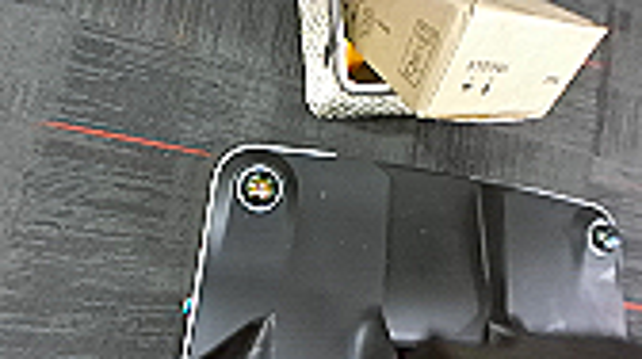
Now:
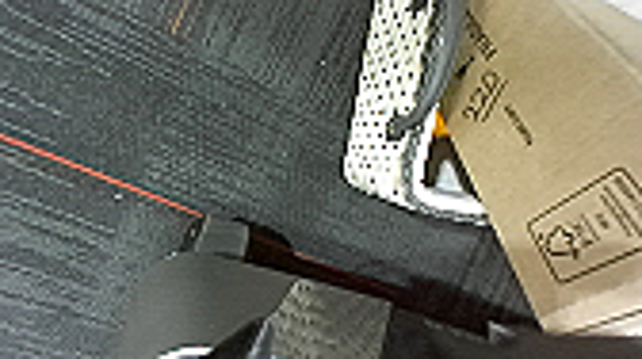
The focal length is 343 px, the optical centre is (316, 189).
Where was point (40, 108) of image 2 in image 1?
[108, 108]
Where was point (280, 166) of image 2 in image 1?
[266, 114]
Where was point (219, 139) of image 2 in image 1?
[223, 104]
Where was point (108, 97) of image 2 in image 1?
[148, 92]
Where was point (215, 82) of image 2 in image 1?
[212, 69]
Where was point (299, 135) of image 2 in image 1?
[274, 91]
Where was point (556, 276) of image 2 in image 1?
[415, 85]
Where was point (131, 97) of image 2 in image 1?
[162, 89]
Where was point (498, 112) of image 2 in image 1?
[374, 26]
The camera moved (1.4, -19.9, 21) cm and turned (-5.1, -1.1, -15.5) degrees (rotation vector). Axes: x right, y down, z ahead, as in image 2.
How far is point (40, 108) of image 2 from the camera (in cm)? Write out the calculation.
Match in image 1: (108, 108)
Lens distortion: small
With the camera's turn undone = (108, 108) rotated by (5.1, 1.1, 15.5) degrees = (144, 23)
Shift in x = 144 − 40 = 104 px
Pixels from centre = 144 − 316 = -172 px
Depth = (focal length × move right − pixels from centre × move ahead) ÷ shift = (343 × 1.4 − (-172) × 21) ÷ 104 = (480.2 − (-3612)) ÷ 104 = 4092.2 ÷ 104 = 39.3 cm
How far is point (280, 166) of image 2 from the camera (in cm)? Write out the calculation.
Match in image 1: (266, 114)
Lens distortion: small
With the camera's turn undone = (266, 114) rotated by (5.1, 1.1, 15.5) degrees = (298, 72)
Shift in y = 72 − 166 = -94 px
Pixels from centre = 72 − 189 = -117 px
Depth = (focal length × move down − pixels from centre × move ahead) ÷ shift = (343 × (-19.9) − (-117) × 21) ÷ (-94) = (-6825.7 − (-2457)) ÷ (-94) = -4368.7 ÷ (-94) = 46.5 cm
